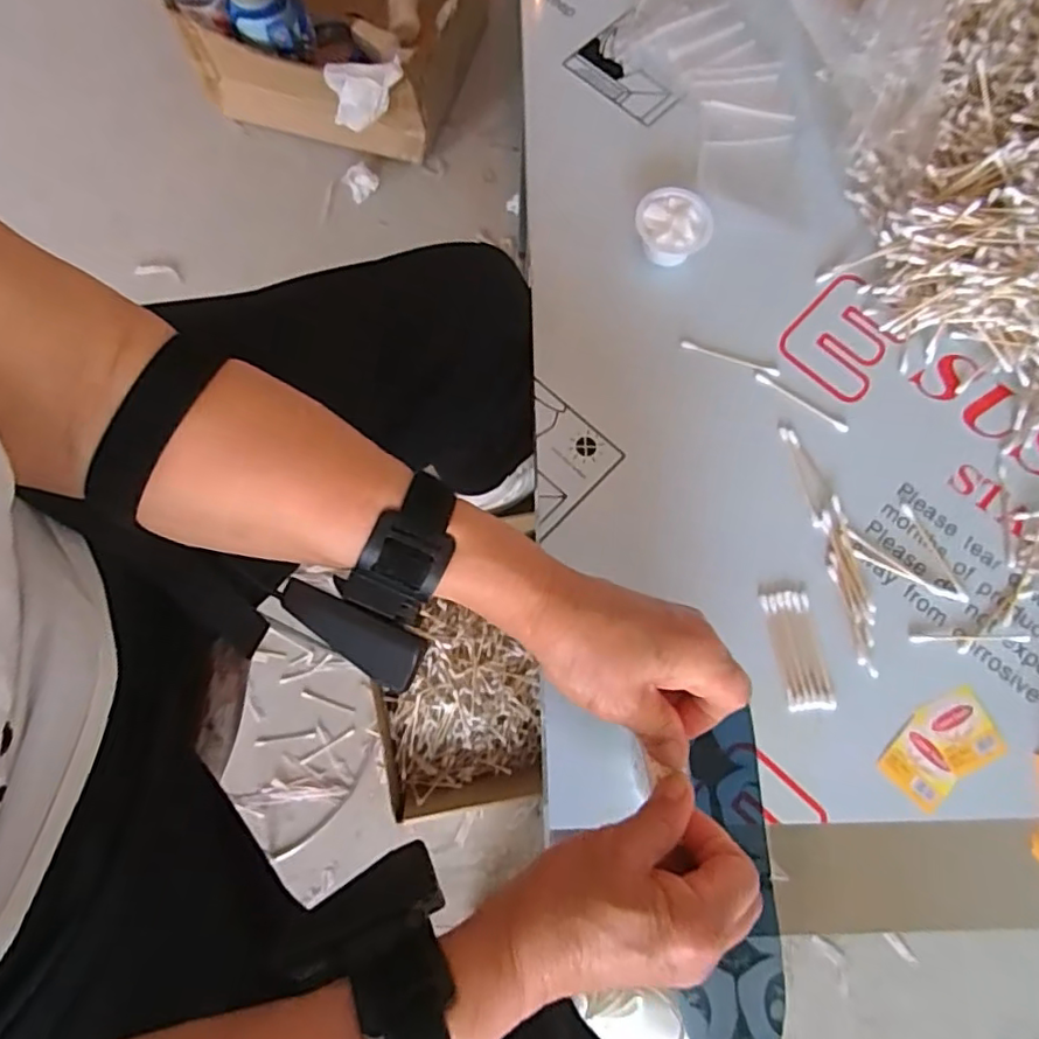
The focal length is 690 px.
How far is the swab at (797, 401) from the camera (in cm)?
47.6
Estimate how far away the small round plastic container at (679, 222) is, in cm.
49.9
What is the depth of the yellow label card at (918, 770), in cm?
40.8
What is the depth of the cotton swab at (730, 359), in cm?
48.4
